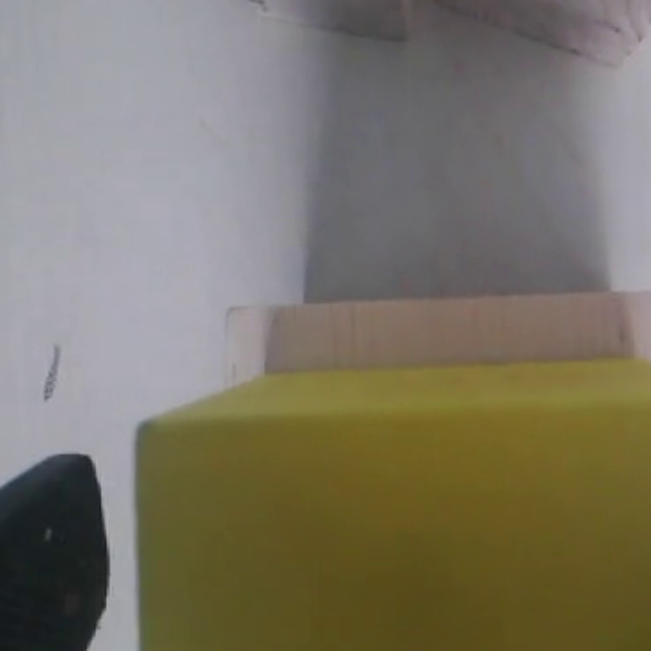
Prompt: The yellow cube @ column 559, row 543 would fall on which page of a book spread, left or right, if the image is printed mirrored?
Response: left

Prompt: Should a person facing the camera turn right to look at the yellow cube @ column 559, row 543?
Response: no

